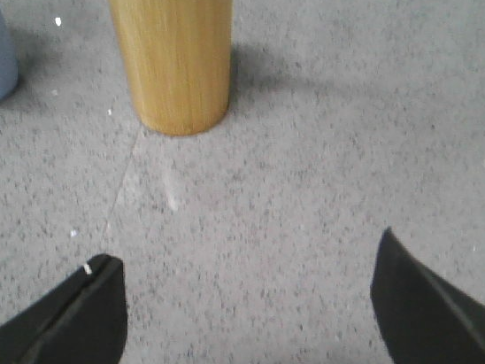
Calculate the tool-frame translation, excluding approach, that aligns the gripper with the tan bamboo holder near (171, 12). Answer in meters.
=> Move 0.043 m left and 0.063 m up.
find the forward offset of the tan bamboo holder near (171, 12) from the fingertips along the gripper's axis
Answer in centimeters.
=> Around 17.0 cm forward.
